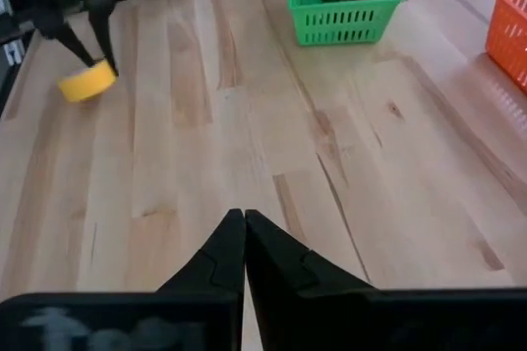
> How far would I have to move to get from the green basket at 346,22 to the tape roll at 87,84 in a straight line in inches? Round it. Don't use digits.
Twelve inches.
